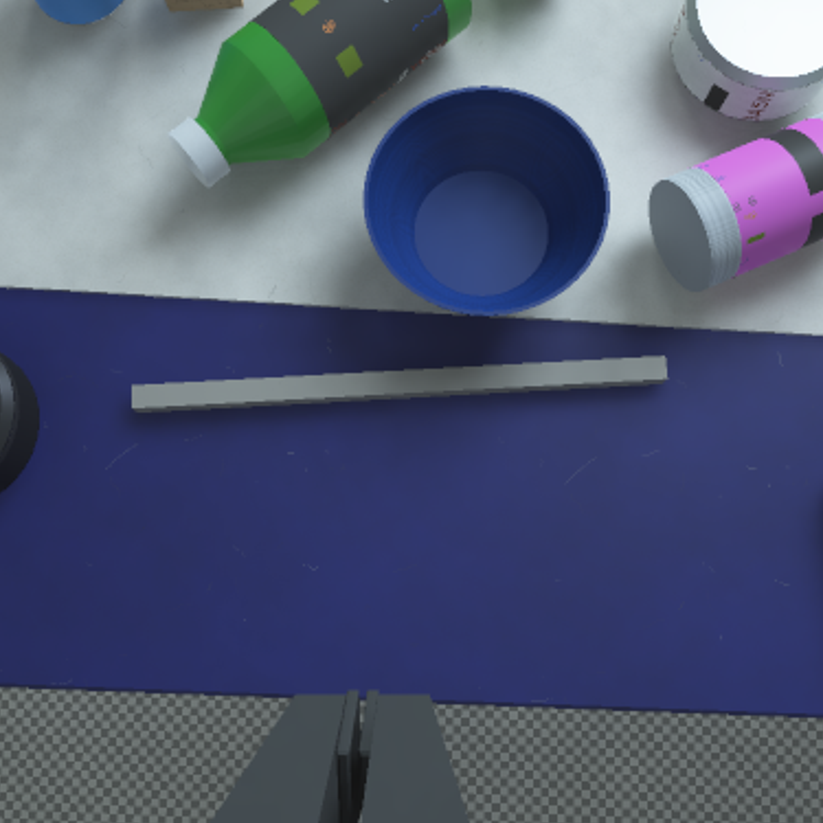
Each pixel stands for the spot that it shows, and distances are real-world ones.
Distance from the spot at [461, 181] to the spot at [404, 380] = 11 cm
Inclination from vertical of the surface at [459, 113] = 27 degrees
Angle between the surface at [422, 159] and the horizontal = 56 degrees
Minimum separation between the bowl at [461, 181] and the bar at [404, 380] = 3 cm
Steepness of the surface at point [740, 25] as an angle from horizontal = 0 degrees
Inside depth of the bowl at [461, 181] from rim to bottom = 4 cm
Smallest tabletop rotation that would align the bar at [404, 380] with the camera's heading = 90 degrees
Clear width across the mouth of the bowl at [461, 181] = 11 cm
